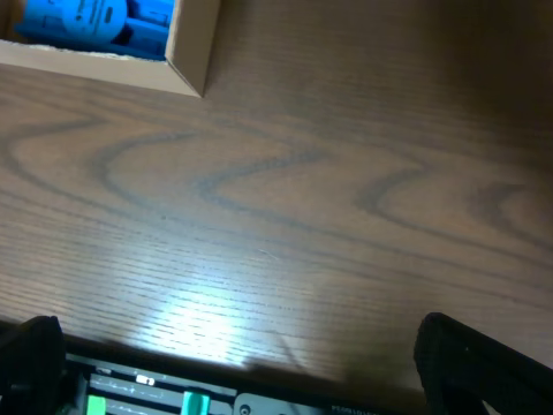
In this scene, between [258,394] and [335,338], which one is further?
[335,338]

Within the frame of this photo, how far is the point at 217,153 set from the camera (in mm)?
318

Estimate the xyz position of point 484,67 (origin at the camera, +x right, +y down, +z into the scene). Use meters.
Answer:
(0.166, -0.113, 0.317)

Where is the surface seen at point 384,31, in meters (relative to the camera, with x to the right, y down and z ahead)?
(0.087, -0.143, 0.314)

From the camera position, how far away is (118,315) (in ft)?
1.07

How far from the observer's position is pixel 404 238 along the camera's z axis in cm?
32.5

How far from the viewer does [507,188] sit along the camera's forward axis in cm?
32.3

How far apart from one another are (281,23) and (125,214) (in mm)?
212

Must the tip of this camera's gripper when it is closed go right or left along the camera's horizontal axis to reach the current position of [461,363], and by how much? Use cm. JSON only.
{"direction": "right", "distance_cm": 4.8}

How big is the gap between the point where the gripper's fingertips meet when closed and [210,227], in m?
0.23

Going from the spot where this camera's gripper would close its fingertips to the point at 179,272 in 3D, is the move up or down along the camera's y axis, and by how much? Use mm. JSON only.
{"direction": "down", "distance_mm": 23}

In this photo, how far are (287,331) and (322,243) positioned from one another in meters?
0.08

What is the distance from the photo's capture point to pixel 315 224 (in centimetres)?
32.3

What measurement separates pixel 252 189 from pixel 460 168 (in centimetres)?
17.1

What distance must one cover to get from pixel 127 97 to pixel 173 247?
0.451ft

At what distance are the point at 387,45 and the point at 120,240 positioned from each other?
0.28 meters

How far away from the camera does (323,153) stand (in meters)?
0.32

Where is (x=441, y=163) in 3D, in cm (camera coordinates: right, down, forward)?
(13.4, -3.6, 32.1)

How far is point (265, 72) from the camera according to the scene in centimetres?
31.5

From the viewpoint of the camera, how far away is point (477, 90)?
31.8cm

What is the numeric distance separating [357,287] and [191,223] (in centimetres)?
15.3

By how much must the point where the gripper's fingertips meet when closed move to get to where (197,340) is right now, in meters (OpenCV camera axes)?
(-0.060, 0.084, 0.234)

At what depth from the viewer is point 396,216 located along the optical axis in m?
0.32
